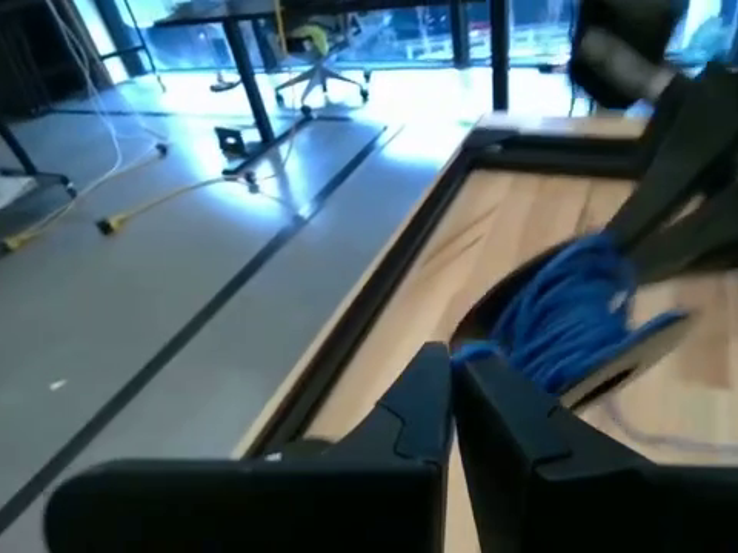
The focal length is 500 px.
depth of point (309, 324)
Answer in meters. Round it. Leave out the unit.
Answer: 1.73
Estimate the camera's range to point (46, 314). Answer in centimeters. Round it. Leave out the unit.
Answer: 205
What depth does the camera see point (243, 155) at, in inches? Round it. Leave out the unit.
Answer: 115
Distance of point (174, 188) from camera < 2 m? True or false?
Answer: false
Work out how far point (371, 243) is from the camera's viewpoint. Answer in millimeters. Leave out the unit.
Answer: 2065
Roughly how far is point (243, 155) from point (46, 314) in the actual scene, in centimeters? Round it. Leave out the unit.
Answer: 135
